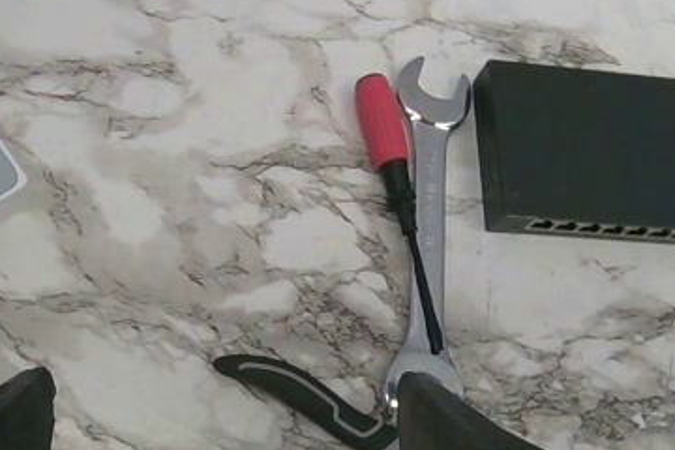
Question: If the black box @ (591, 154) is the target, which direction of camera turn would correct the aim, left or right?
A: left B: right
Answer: B

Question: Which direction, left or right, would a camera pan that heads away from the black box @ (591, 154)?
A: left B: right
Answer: A

